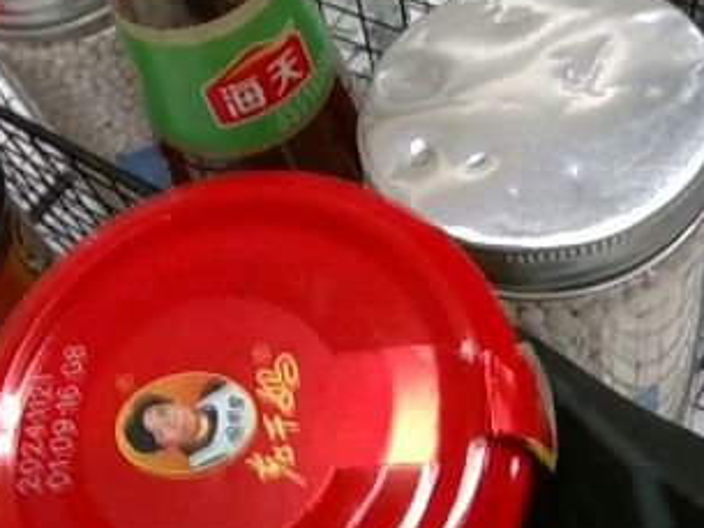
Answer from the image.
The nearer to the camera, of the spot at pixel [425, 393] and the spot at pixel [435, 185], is the spot at pixel [425, 393].
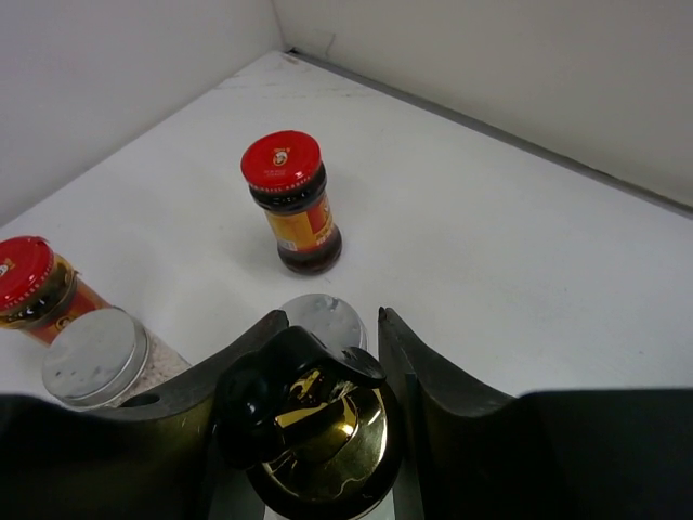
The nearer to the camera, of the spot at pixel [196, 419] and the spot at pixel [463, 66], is the spot at pixel [196, 419].
